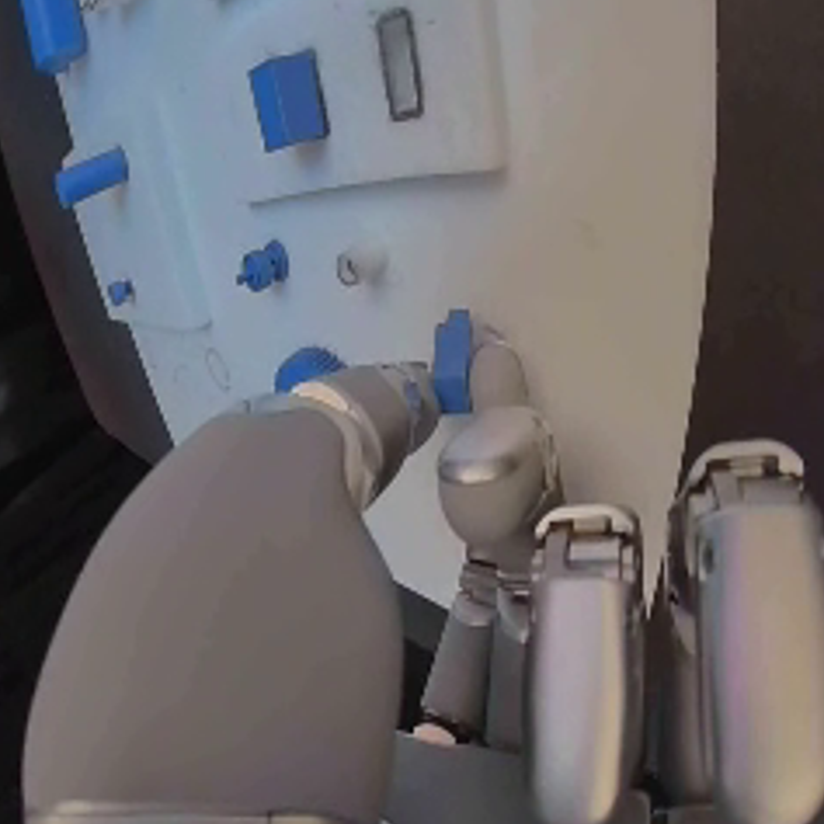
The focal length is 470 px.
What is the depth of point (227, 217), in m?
0.195
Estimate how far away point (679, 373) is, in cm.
11.4
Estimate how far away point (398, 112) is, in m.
0.117
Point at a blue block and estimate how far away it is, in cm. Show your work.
Pixel: (286, 92)
Edges: (279, 56), (299, 141)
Apparent size = √((299 − 279)² + (141 − 56)²) = 87 px
Real size ≈ 2.2 cm
Depth = focal length × real size / apparent size = 470 × 2.2 / 87 = 11.9 cm
